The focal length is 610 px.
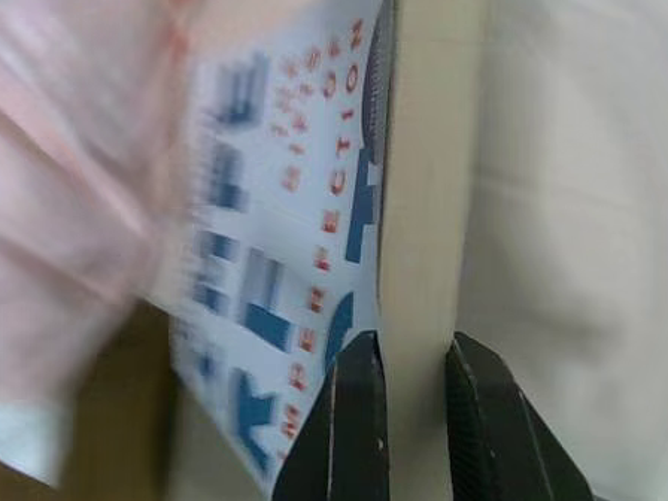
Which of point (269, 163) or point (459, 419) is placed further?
point (269, 163)

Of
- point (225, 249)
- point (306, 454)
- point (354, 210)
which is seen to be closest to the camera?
point (306, 454)

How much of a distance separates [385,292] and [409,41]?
38 mm

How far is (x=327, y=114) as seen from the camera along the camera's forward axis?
171mm

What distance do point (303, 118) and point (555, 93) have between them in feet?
0.25

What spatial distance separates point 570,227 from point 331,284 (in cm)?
7.7

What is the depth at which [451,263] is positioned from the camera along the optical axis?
96 mm

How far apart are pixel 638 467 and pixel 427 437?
0.370 feet

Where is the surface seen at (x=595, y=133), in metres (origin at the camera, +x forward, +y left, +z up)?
(0.178, -0.078, 0.035)

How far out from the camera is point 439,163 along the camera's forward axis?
0.09 meters

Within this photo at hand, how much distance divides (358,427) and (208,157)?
0.18 meters

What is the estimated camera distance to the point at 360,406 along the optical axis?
80 mm

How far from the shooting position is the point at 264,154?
196 mm

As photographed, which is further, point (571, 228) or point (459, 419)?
point (571, 228)

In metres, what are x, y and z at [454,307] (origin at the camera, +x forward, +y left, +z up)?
(0.096, -0.019, -0.009)

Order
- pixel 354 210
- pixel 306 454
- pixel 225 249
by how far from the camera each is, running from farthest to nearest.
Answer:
pixel 225 249
pixel 354 210
pixel 306 454

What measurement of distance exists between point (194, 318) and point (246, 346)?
0.180 feet

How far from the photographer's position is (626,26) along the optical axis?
17.6cm

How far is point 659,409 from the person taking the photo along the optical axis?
0.554ft

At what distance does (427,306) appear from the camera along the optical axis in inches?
3.73

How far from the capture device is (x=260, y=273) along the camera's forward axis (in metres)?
0.19

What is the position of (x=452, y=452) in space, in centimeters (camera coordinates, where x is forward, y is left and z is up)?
(9.0, -1.8, -3.1)
